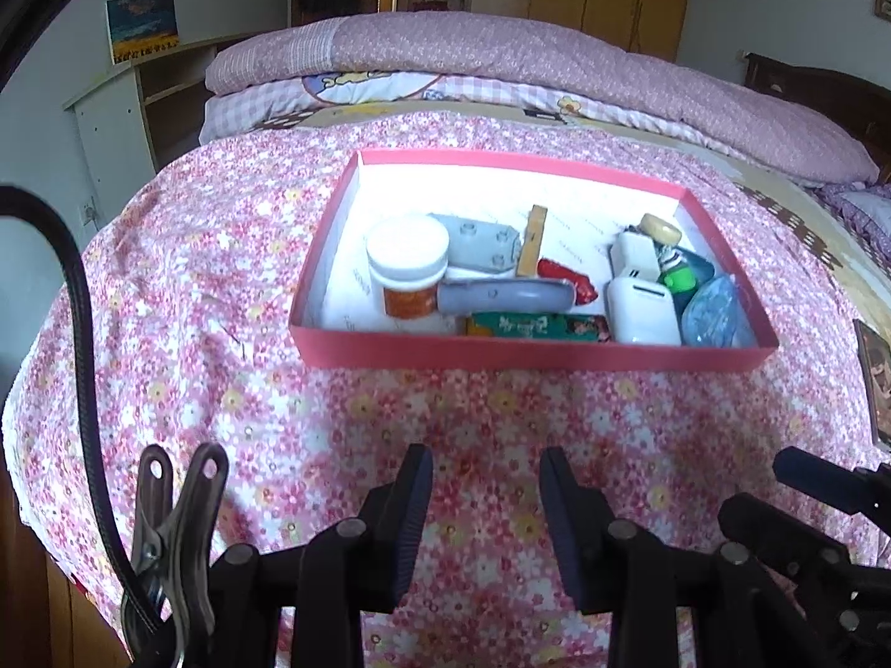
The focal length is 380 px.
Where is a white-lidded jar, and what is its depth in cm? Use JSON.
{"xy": [406, 248], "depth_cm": 17.2}
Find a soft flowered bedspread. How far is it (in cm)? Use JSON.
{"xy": [485, 650], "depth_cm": 12.0}
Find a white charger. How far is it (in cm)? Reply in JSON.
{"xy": [641, 307], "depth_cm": 20.0}
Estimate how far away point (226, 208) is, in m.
0.23
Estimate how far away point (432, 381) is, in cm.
18.3
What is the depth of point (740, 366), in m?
0.20
